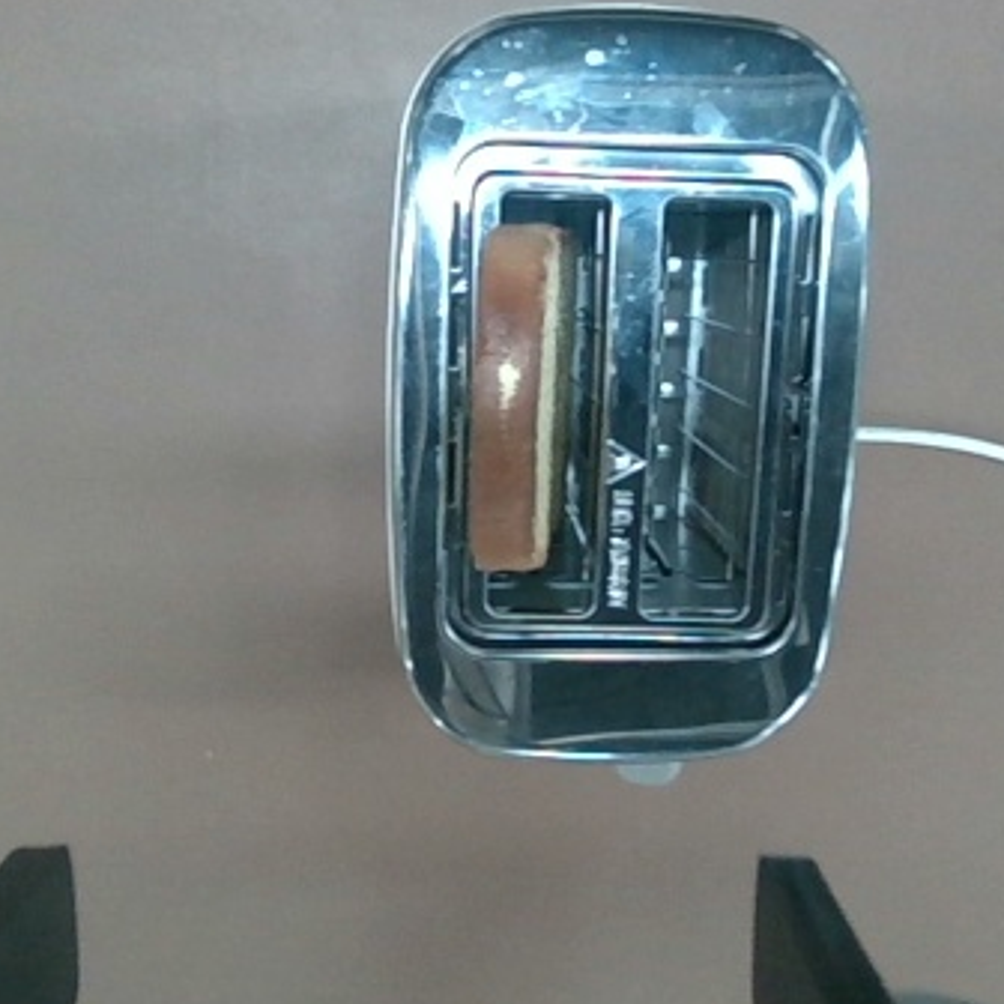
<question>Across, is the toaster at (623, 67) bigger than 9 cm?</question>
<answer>Yep</answer>
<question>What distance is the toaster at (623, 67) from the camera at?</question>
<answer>Approx. 35.9 cm</answer>
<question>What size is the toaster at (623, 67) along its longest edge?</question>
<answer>Approx. 24.8 cm</answer>
